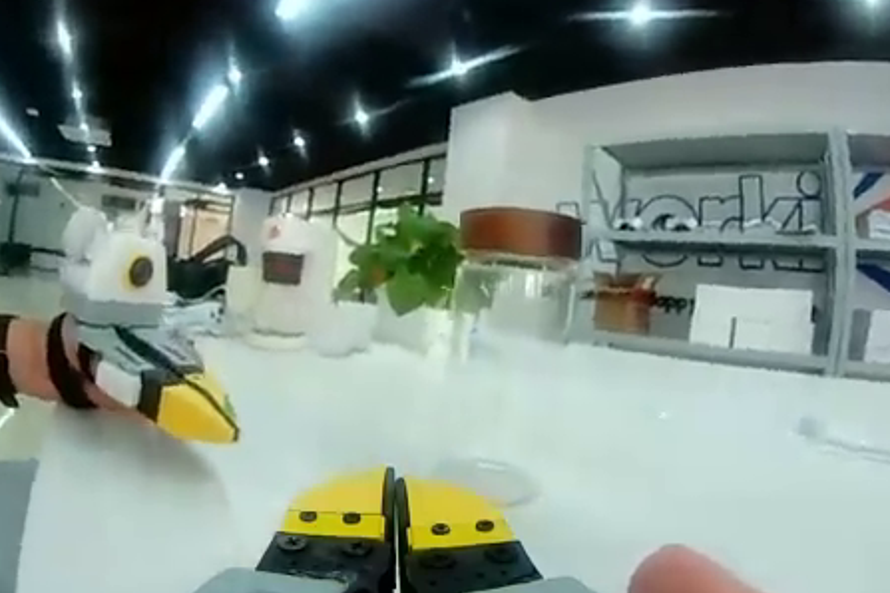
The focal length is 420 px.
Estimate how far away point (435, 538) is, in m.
0.072
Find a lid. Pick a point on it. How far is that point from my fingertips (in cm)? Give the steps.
Where the fingertips would meet: pixel (447, 442), depth ≈ 12.8 cm
Lid: pixel (518, 231), depth ≈ 24.0 cm
Ahead = object depth − fingertip depth = 24.0 − 12.8 = 11.2 cm
Right of the fingertips ≈ 5.0 cm
Down from the fingertips ≈ -7.8 cm
Total distance = √(ahead² + right² + down²) = √(11.2² + 5.0² + (-7.8)²) = 14.5 cm
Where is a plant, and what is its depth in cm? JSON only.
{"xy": [411, 257], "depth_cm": 84.3}
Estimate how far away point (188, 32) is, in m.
2.756
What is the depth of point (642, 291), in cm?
207.2
